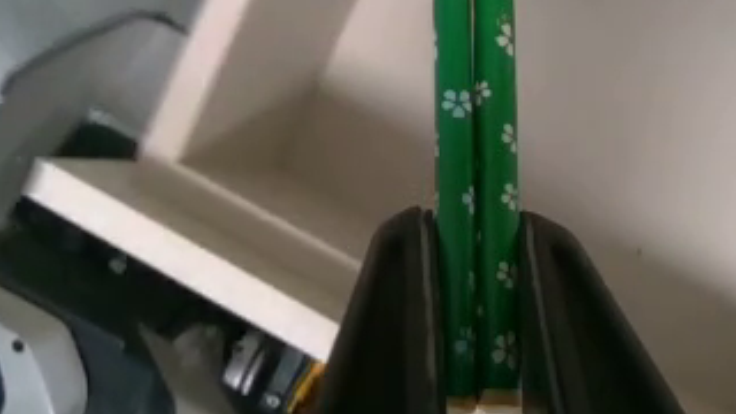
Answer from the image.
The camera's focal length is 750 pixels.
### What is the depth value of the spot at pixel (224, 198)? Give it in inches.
13.5 in.

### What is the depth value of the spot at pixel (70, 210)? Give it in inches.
12.6 in.

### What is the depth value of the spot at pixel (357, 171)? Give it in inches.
18.4 in.

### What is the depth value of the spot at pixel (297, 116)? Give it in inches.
18.3 in.

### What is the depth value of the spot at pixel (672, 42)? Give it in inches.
17.4 in.

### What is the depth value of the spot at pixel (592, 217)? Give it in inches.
17.7 in.

